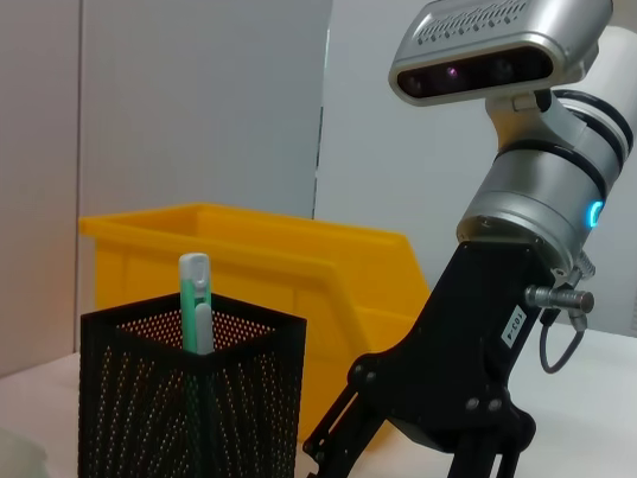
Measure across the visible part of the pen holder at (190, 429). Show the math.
Physical size ≈ 9.7 cm
Edges: (80, 414), (298, 418)
Size in pixels = √((298 - 80)² + (418 - 414)²) = 218 px
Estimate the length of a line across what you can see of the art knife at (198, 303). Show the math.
Physical size ≈ 1.4 cm
Edges: (181, 304), (211, 303)
Size in pixels = √((211 - 181)² + (304 - 303)²) = 30 px
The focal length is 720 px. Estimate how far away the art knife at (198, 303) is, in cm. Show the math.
Distance = focal length × physical size / size in pixels = 720 × 1.4 / 30 = 33.6 cm
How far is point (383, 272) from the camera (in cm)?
54.1
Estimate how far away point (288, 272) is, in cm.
42.7
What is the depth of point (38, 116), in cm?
50.8
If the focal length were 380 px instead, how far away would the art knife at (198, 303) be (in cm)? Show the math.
Distance = focal length × physical size / size in pixels = 380 × 1.4 / 30 = 17.7 cm
